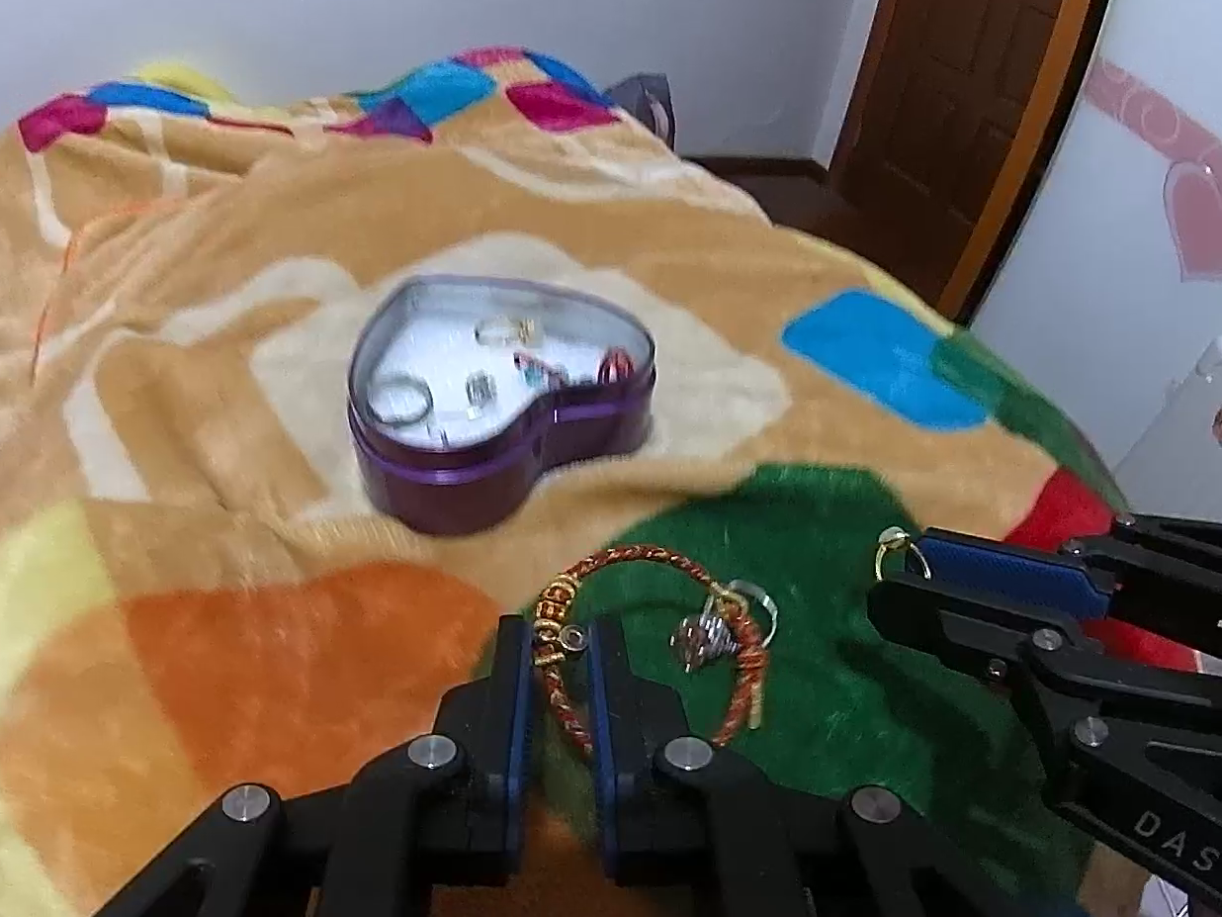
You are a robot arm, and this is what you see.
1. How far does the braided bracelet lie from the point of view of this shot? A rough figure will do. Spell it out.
twelve centimetres
